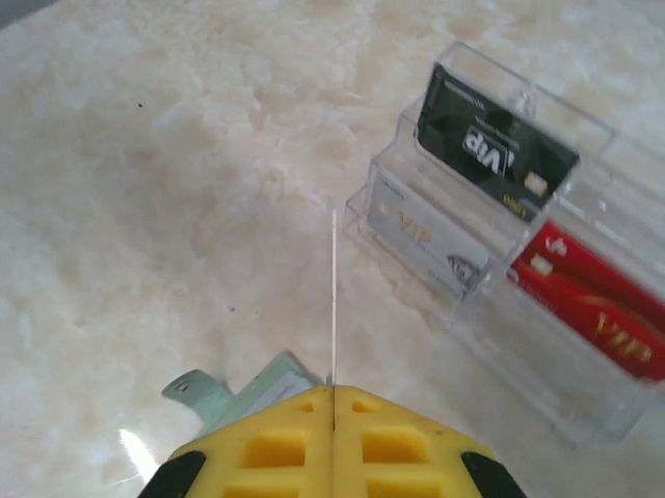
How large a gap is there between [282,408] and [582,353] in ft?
0.714

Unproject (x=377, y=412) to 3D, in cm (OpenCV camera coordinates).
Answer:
(0.8, 3.0, 7.6)

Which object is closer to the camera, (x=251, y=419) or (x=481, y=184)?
(x=251, y=419)

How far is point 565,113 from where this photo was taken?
328mm

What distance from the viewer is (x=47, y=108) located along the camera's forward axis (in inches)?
14.82

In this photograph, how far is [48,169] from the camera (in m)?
0.343

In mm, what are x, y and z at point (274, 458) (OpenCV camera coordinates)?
(-10, 36, 72)

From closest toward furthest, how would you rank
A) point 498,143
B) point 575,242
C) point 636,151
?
1. point 575,242
2. point 498,143
3. point 636,151

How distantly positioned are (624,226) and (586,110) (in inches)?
7.10

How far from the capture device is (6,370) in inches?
10.54

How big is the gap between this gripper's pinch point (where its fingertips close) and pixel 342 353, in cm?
16.7

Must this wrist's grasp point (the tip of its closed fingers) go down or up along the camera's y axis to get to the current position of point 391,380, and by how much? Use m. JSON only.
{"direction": "down", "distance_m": 0.042}

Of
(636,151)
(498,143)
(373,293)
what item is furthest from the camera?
(636,151)

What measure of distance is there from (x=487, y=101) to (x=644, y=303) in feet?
0.404

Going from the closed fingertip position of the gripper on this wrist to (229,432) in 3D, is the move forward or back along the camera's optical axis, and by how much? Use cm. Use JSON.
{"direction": "back", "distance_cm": 2.3}

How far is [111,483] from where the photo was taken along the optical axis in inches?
9.21

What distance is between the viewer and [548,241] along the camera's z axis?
0.682 ft

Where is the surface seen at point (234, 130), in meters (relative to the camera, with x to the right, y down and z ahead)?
(-0.084, -0.105, 0.348)

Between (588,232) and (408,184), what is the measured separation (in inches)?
4.97

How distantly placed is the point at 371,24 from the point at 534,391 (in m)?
0.351

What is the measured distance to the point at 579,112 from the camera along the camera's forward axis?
32.6cm

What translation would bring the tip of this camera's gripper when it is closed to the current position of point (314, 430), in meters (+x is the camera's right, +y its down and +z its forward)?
(-0.004, -0.005, -0.023)

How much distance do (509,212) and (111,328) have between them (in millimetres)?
266

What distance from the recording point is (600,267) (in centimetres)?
19.4

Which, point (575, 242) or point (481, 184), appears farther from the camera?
point (481, 184)

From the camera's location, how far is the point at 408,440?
70 millimetres

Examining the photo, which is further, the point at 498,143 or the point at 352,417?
the point at 498,143
